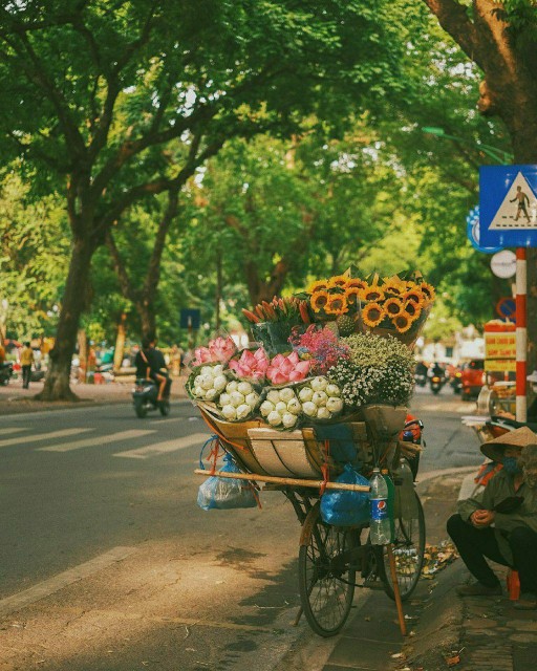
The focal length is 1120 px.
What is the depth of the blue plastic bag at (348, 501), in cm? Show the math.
Opposite edges: (347, 464), (347, 527)
Physical span ~ 33.4 cm
Span in the image = 527 - 464 = 63 px
Depth = focal length * physical span / span in the image = 1120 * 33.4 / 63 = 593.8 cm
